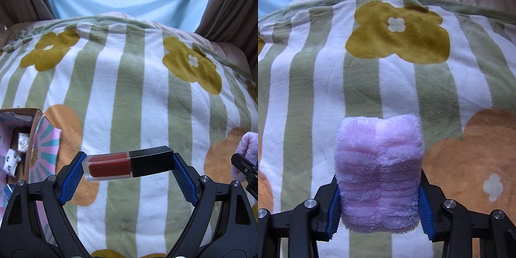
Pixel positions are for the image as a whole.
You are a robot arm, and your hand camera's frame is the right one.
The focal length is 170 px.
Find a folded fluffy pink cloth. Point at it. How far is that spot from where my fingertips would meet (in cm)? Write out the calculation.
Where the fingertips would meet: pixel (378, 174), depth ≈ 12.9 cm
Folded fluffy pink cloth: pixel (379, 171), depth ≈ 8.7 cm
Forward = object depth - fingertip depth = 8.7 - 12.9 = -4.2 cm
Right of the fingertips ≈ 0.0 cm
Down from the fingertips ≈ -1.3 cm
Distance = √(forward² + right² + down²) = √((-4.2)² + 0.0² + (-1.3)²) = 4.4 cm
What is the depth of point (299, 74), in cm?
34.3
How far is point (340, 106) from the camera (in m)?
0.322
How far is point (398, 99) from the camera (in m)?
0.300
